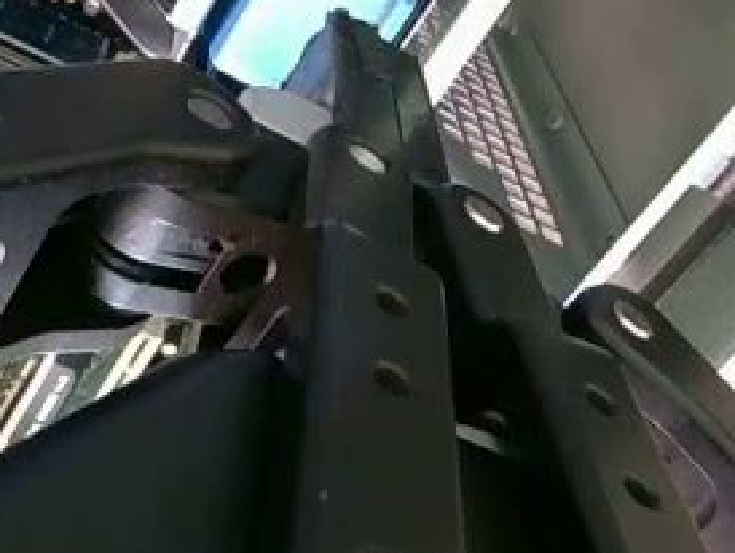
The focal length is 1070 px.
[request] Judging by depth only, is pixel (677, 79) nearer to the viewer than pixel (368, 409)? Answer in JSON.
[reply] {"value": false}
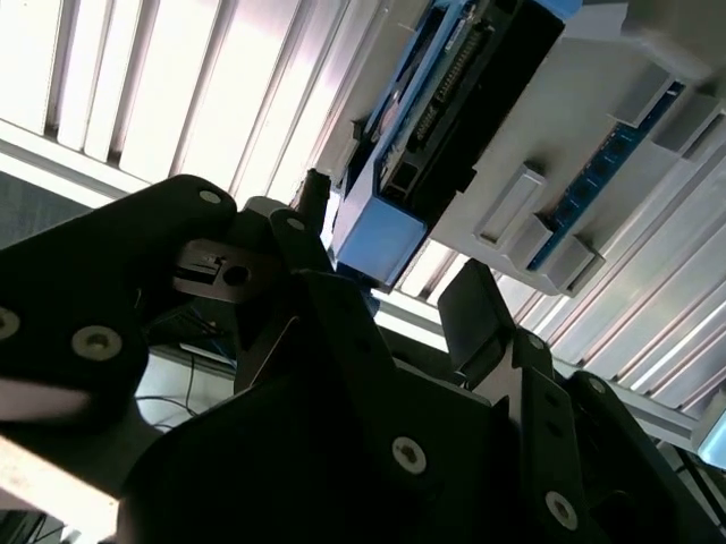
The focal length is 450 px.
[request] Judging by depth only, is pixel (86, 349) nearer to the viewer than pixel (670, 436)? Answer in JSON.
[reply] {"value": true}
